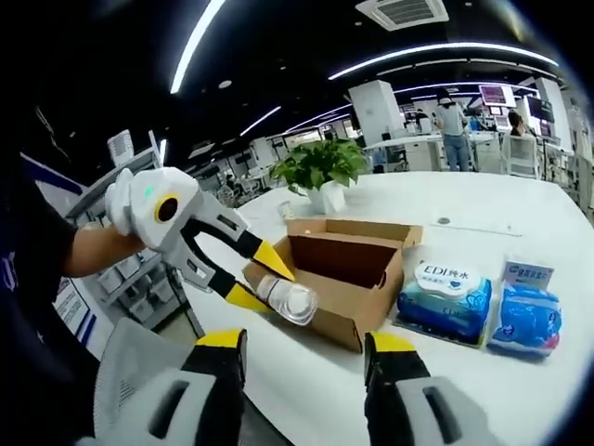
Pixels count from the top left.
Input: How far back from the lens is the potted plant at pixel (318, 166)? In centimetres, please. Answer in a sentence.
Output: The potted plant at pixel (318, 166) is at a depth of 67.9 cm.
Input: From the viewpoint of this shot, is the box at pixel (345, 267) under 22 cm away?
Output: no
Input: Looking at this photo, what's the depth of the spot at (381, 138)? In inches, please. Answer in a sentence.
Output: The distance from the camera to the spot at (381, 138) is 181.6 in.
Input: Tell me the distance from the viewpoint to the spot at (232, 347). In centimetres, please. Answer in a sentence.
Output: Along the camera's viewing axis, the spot at (232, 347) is 8.3 cm out.
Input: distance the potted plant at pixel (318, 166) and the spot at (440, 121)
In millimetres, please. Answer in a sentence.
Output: The potted plant at pixel (318, 166) and the spot at (440, 121) are 2406 mm apart.
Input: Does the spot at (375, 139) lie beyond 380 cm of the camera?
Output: yes
